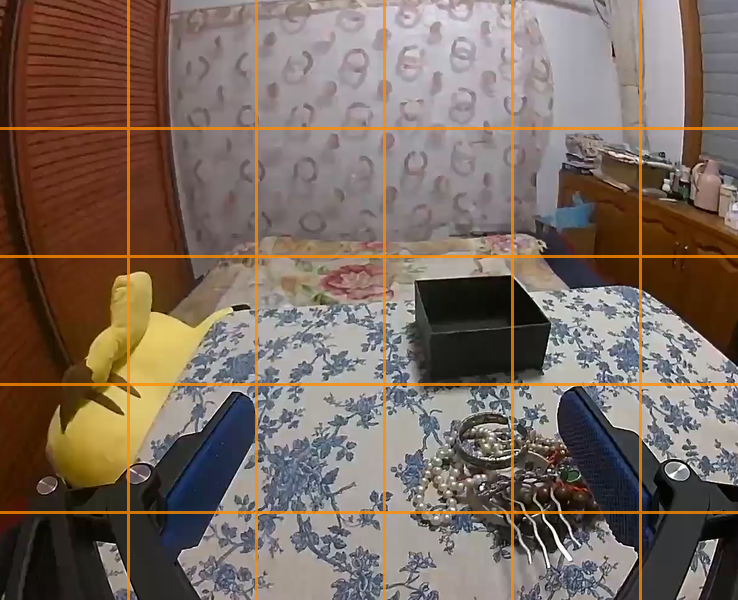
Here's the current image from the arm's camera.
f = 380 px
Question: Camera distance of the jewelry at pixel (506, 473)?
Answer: 10.3 inches

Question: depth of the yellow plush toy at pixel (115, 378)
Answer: 20.6 inches

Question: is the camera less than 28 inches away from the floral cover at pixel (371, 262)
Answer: no

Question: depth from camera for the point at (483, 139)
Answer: 80.6 inches

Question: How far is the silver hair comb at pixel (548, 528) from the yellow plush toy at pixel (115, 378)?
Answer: 25.1 inches

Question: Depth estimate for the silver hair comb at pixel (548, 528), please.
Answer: 7.8 inches

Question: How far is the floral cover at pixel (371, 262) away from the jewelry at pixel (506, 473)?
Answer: 47.5 inches

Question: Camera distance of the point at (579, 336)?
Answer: 16.6 inches

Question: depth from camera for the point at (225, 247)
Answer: 89.9 inches

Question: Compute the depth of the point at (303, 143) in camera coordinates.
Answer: 80.4 inches

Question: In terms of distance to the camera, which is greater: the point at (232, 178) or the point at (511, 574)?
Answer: the point at (232, 178)

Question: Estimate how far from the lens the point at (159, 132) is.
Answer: 42.3 inches

